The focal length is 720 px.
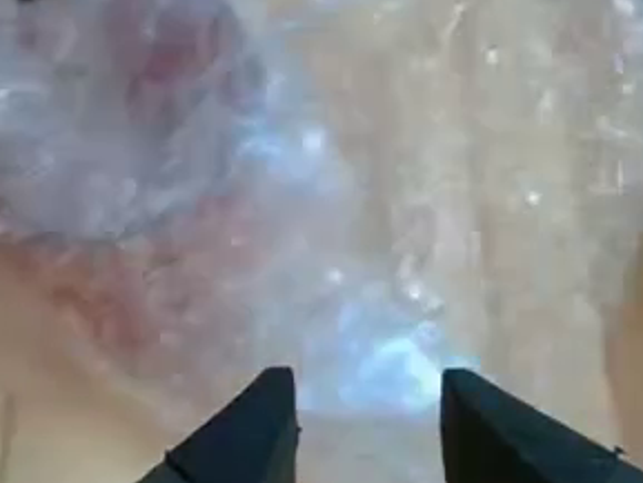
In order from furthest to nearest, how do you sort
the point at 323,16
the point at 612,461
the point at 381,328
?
1. the point at 323,16
2. the point at 381,328
3. the point at 612,461

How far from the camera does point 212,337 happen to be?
0.846 feet

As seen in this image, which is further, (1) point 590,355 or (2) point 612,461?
(1) point 590,355

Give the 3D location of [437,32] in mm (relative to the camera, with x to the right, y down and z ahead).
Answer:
(52, -94, 333)

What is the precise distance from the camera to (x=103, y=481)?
231 mm

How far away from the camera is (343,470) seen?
0.793 ft

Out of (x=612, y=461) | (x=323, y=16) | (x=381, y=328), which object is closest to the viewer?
(x=612, y=461)

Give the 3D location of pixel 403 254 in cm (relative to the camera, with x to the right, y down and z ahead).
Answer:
(3.2, 0.5, 28.1)

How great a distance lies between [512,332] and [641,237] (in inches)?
2.95

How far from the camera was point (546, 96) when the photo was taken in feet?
1.065

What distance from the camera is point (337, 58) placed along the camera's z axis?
32.0cm

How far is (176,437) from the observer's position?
0.240 meters

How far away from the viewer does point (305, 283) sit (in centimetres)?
27.1

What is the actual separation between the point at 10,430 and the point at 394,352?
0.136 meters

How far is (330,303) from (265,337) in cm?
2.7

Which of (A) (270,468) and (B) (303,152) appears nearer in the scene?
(A) (270,468)

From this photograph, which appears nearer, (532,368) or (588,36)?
(532,368)

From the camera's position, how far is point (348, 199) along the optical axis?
289 mm

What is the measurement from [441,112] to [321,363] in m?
0.125

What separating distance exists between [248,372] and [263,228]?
0.057 m

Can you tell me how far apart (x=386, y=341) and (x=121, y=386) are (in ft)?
0.314

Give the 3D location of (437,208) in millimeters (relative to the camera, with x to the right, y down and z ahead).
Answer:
(46, -13, 292)

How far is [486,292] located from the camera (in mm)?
279
